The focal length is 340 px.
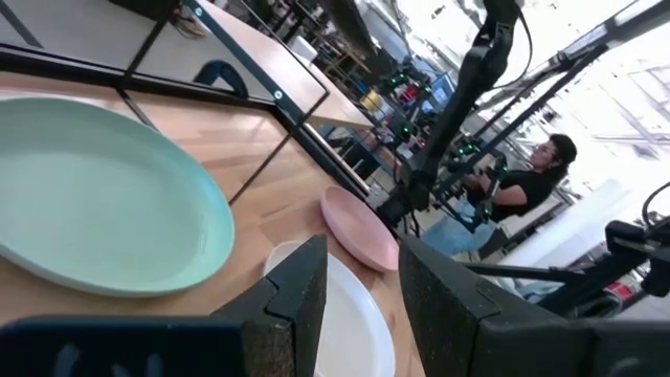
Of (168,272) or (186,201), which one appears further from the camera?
(186,201)

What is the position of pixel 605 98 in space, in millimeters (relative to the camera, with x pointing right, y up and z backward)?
(2852, 984, -3561)

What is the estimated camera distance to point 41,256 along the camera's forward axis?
0.217m

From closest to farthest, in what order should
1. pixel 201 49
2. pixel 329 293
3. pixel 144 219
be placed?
pixel 144 219 → pixel 329 293 → pixel 201 49

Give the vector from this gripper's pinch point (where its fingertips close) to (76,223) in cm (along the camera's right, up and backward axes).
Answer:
(-20.5, -0.5, -14.2)

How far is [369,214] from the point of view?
706mm

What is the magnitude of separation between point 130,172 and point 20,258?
14.8 cm

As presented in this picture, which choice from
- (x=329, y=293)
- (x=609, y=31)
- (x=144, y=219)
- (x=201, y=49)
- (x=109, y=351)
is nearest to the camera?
(x=109, y=351)

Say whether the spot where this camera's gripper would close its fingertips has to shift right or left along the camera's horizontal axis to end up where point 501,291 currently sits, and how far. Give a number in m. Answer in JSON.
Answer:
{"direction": "right", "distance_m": 0.023}

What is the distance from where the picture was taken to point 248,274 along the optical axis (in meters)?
0.346

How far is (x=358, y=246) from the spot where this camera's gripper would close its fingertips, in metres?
0.442

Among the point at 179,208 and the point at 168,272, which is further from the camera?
the point at 179,208

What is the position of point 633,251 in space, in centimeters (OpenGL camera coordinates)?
(53.0, -10.8, -59.9)

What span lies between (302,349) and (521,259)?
14.294ft

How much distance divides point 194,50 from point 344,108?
128.61 inches

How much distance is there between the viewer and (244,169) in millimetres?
503

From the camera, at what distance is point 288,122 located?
808 millimetres

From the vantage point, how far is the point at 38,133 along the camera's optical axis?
0.279 m

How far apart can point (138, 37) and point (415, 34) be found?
2.930 m

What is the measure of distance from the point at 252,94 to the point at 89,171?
46.1 centimetres

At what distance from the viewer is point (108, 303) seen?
22.7 cm

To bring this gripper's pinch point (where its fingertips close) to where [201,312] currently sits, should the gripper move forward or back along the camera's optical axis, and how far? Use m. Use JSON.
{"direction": "forward", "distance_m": 0.164}

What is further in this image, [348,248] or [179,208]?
[348,248]

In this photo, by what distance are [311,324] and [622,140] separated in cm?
470.4

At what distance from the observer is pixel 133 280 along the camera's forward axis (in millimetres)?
251

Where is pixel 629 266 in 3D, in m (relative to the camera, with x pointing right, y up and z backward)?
(0.528, -0.135, -0.605)

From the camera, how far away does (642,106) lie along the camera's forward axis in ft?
11.215
